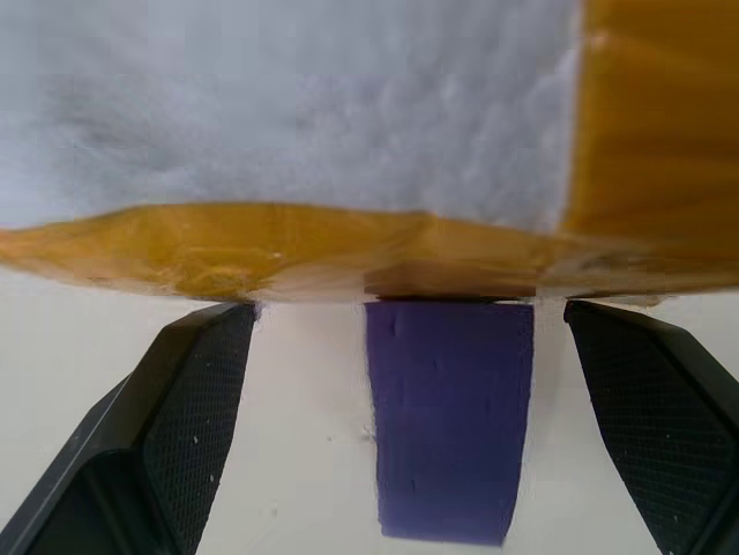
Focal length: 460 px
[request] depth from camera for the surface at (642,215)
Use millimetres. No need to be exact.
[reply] 60 mm
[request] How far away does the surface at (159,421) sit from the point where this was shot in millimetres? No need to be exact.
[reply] 61 mm
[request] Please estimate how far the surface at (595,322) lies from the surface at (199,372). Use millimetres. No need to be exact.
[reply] 74 mm
